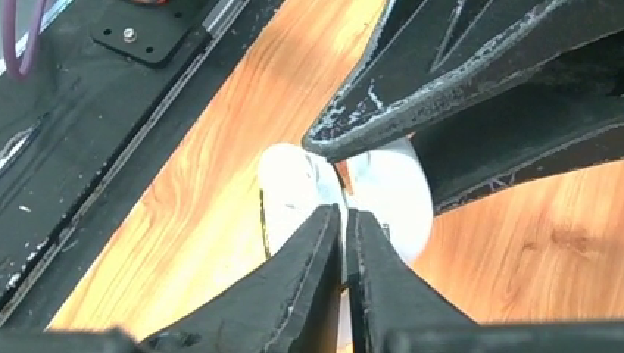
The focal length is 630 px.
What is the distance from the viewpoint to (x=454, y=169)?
0.164 m

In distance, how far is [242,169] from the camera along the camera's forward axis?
0.462m

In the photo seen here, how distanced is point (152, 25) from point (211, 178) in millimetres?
146

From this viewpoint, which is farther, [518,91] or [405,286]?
[518,91]

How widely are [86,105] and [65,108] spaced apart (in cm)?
1.5

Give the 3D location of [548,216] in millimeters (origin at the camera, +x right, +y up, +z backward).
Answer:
(166, -28, -430)

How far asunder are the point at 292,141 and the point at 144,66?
0.446ft

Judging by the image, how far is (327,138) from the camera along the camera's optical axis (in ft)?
0.504

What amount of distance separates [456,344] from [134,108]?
1.584 feet

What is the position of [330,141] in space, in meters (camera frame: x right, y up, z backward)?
(0.005, 0.008, -0.153)

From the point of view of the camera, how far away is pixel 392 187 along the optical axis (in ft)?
0.485

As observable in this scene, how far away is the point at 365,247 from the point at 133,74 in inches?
16.73

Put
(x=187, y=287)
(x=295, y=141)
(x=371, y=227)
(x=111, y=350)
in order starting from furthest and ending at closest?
(x=295, y=141), (x=187, y=287), (x=371, y=227), (x=111, y=350)

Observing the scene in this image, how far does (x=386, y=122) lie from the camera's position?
0.146m

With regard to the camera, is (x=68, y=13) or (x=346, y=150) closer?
(x=346, y=150)

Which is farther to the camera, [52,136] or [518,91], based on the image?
[52,136]

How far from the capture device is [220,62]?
0.514 metres

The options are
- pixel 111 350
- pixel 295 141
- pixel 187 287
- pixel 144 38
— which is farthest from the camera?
pixel 144 38

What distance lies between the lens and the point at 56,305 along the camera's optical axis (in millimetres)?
430

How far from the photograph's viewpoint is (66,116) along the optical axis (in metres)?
0.489

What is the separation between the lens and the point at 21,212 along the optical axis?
45.7 cm

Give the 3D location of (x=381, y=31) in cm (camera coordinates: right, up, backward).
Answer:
(1.9, 3.8, -16.3)

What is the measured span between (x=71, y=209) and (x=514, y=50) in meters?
0.389
